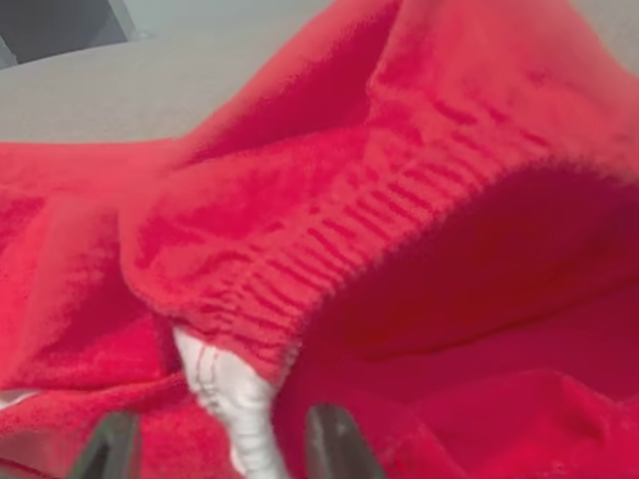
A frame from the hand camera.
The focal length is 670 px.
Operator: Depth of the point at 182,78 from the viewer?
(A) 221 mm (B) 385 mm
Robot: (B) 385 mm
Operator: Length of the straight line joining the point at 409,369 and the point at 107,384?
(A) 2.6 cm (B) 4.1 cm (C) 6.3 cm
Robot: (C) 6.3 cm
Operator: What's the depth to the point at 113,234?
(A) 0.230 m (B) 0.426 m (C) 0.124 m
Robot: (C) 0.124 m
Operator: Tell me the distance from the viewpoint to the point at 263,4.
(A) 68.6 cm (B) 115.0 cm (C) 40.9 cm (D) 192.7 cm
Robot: (A) 68.6 cm
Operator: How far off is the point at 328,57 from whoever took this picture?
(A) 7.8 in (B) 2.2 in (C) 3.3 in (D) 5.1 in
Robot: (D) 5.1 in
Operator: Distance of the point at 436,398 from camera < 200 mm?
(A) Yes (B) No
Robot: (A) Yes
